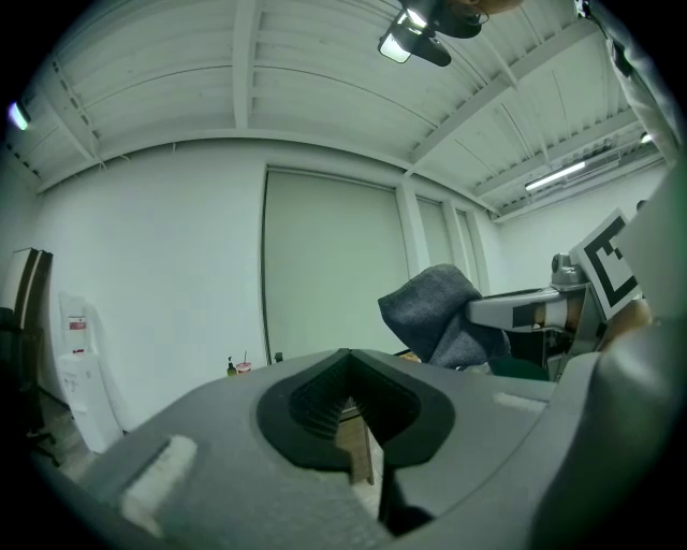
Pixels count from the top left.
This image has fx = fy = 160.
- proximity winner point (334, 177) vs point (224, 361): Point (224, 361).
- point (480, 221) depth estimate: 2.41 m.
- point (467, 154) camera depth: 1.49 m.
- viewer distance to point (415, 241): 1.66 m.
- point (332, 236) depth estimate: 1.49 m.
